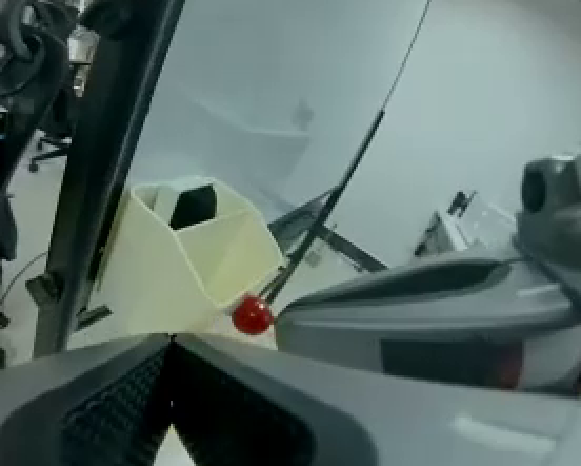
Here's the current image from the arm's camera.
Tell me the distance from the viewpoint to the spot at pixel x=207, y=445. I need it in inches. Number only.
3.7
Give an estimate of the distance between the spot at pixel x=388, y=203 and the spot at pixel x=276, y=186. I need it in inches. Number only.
87.3
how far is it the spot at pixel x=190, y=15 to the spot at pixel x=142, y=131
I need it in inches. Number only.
3.1
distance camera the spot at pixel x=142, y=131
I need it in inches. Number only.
6.9
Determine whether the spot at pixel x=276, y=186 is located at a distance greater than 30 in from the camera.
No
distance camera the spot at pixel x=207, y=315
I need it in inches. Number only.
7.8
